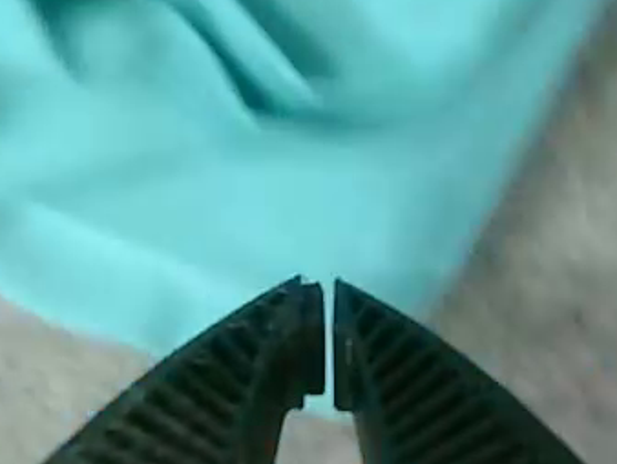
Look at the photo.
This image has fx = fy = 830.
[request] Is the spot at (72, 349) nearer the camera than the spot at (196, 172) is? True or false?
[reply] False
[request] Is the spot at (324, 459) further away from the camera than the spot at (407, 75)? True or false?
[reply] True
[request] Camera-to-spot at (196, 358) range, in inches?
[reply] 4.4
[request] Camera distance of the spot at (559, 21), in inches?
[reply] 5.3
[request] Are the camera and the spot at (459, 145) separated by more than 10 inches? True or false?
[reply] False
